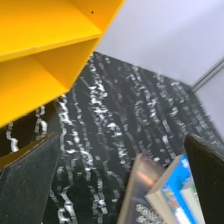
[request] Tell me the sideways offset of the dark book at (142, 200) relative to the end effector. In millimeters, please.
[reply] right: 34 mm
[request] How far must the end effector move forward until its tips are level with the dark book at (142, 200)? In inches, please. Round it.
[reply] 2 in
